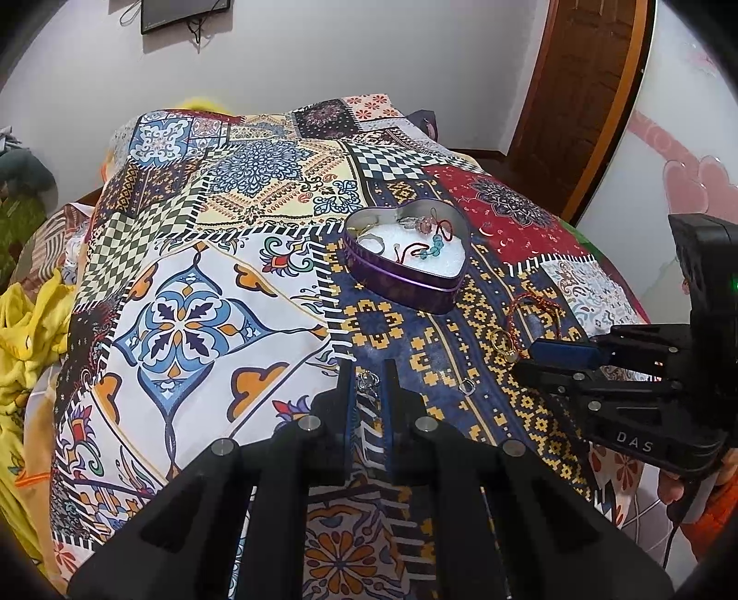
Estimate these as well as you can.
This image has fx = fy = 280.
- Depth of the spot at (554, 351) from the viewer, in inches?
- The spot at (554, 351) sits about 6.0 in away.
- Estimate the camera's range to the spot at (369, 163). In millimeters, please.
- About 315 mm from the camera.
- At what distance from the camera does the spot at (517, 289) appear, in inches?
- Its depth is about 8.3 in.
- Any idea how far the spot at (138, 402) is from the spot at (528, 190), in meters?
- It comes to 2.200 m.
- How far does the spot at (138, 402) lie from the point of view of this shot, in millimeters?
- The spot at (138, 402) sits about 97 mm away.
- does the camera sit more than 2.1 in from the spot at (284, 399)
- yes
